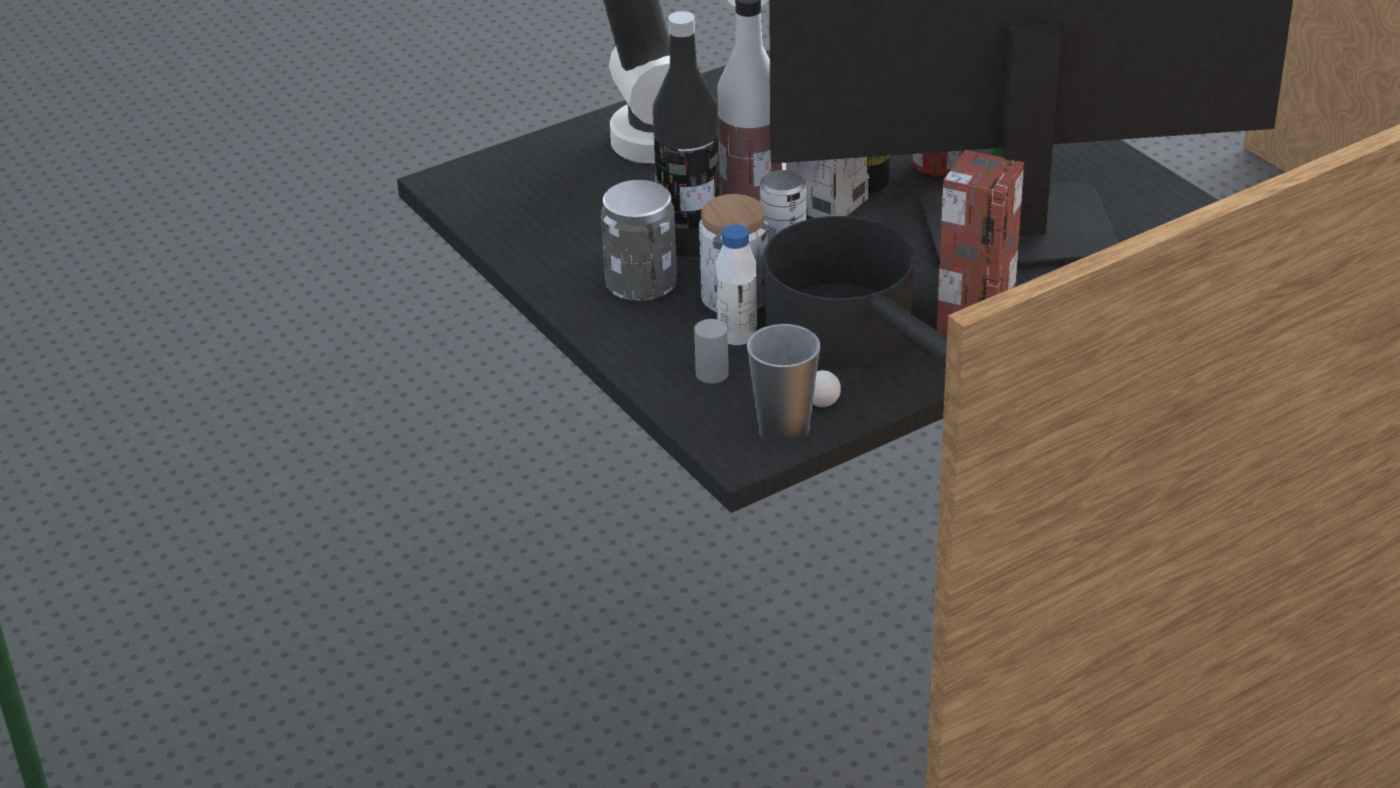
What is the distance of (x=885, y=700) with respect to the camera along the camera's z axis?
3.082 metres

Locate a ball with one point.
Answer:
(826, 389)

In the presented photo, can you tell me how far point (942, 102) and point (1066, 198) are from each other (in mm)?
249

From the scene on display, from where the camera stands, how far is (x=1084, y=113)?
264.8 cm

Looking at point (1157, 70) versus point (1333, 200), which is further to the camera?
point (1157, 70)

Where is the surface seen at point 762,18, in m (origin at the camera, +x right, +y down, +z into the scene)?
(0.129, -0.776, 4.661)

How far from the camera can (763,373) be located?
7.736 feet

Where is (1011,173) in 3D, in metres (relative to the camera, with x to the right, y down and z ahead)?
(0.339, -0.240, 2.454)

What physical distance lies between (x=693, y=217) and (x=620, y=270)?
12.6 cm

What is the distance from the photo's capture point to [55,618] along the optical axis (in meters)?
3.260

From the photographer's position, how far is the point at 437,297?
3.884 meters

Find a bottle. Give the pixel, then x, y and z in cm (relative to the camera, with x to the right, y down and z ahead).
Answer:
[736,285], at (4.1, -12.1, 251.9)

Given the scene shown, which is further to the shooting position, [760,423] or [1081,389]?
[760,423]

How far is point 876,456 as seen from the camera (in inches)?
137.96

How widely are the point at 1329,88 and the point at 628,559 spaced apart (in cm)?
156.7

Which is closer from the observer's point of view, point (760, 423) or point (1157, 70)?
point (760, 423)

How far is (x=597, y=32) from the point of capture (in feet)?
15.197

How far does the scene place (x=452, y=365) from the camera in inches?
146.67

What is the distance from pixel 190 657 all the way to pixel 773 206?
3.813 ft
